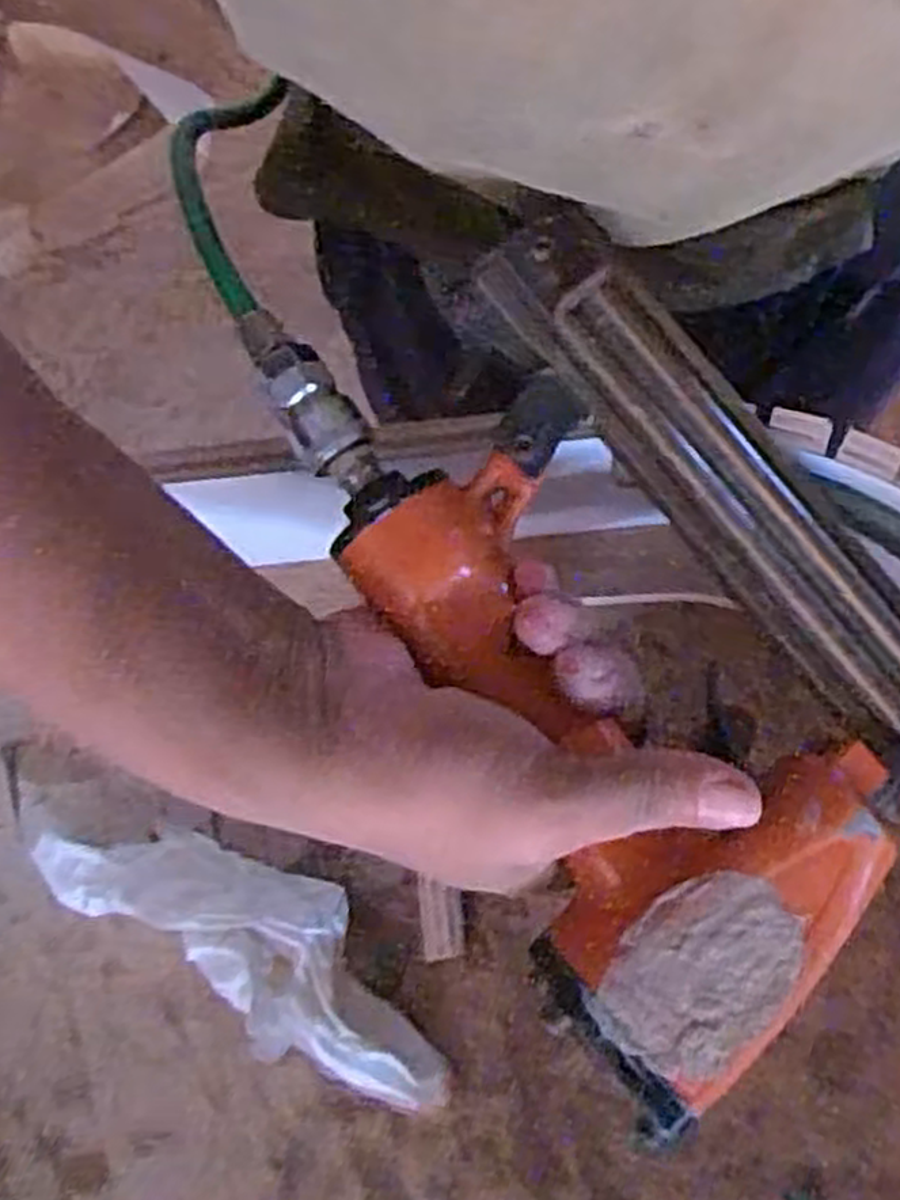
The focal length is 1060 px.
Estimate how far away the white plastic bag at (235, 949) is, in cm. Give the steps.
Endpoints: (42, 828), (418, 1113)
True size ~ 17.2 cm
Apparent size = sqrt((418 - 42)**2 + (1113 - 828)**2) = 472 px
Distance = focal length * true size / apparent size = 1060 * 17.2 / 472 = 38.6 cm
